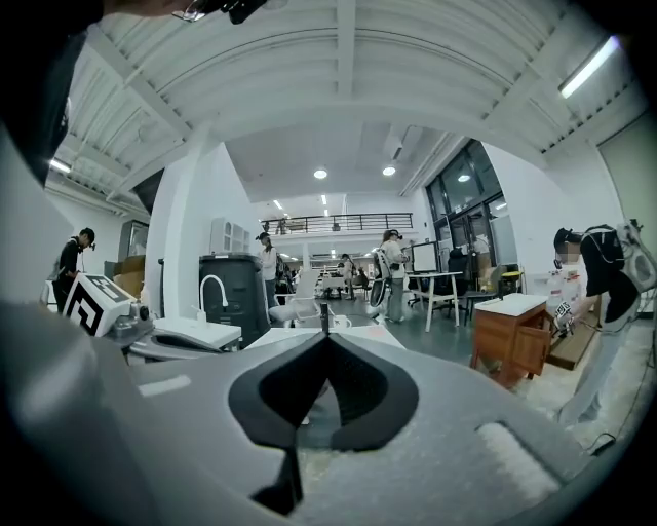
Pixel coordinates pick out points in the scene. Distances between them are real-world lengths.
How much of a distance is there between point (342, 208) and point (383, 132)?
3.470 m

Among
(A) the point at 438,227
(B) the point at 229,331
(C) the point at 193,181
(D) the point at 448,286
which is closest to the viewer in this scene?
(B) the point at 229,331

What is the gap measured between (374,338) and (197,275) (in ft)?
4.848

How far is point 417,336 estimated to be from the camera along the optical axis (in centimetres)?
159.7

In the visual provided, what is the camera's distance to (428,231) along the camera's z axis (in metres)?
5.570

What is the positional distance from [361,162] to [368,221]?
97.78 inches

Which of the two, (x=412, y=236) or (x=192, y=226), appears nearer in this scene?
(x=192, y=226)

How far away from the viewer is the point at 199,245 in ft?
3.890

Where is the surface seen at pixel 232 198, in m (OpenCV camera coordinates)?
(-2.096, -1.345, 2.993)

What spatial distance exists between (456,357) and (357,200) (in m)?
6.713

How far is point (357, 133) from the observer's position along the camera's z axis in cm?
431.1

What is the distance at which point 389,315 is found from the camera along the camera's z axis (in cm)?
234.6

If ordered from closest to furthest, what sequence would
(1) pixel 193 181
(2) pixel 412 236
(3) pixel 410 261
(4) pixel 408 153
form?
(1) pixel 193 181 < (3) pixel 410 261 < (4) pixel 408 153 < (2) pixel 412 236

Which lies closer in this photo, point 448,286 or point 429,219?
point 448,286

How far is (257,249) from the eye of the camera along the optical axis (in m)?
3.987

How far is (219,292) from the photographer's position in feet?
3.965

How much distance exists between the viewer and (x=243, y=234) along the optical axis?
10.182ft

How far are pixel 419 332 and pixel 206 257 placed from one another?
8.181ft

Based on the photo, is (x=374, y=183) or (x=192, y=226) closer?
(x=192, y=226)

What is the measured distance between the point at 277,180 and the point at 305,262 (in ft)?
12.767

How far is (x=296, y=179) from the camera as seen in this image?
6.336m

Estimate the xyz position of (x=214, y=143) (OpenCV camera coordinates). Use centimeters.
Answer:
(-120.4, -123.6, 119.6)

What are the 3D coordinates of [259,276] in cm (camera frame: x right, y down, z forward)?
(-68.8, 17.4, 148.6)
